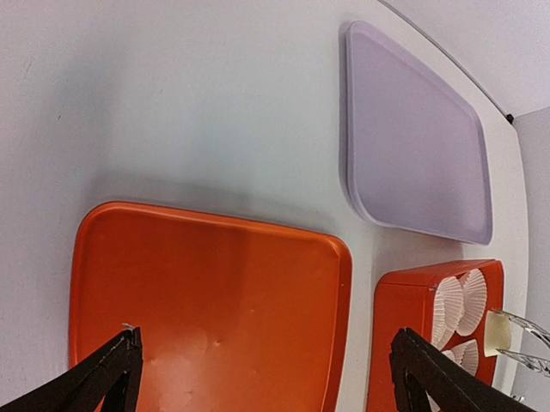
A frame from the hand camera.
vertically in the picture, does the orange plastic lid go down or up to reach the lavender plastic tray at (418, 171)?
up
Which way does the lavender plastic tray at (418, 171) need to move relative to the camera to reach the orange plastic lid, farther or closer?
closer
If only the gripper can move, must it move right to line up with the lavender plastic tray at (418, 171)? True or false?
True
